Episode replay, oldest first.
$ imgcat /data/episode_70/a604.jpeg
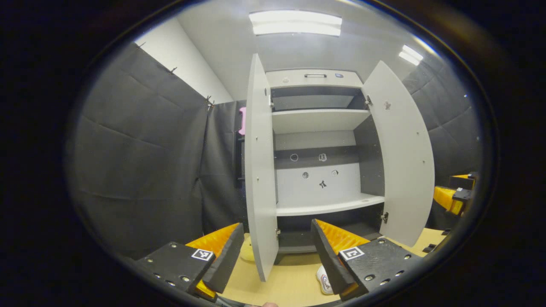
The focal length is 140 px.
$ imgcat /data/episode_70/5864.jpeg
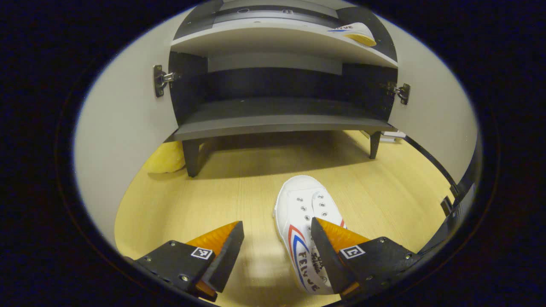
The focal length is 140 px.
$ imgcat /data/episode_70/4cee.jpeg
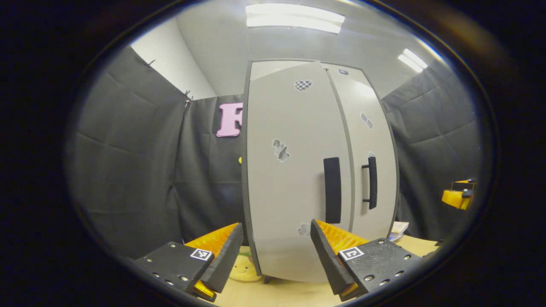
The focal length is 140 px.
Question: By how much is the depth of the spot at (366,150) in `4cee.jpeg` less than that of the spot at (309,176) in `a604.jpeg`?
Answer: 0.521 m

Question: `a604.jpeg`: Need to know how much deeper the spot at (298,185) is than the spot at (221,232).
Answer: 0.516 m

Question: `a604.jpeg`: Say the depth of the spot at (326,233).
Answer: 0.120 m

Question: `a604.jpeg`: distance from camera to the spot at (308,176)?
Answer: 0.642 m

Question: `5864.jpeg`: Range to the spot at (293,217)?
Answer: 0.151 m

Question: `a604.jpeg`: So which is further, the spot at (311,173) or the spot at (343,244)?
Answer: The spot at (311,173)

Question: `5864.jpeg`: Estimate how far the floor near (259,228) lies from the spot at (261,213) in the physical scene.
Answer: 0.030 m

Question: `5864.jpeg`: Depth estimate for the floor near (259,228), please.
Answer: 0.176 m

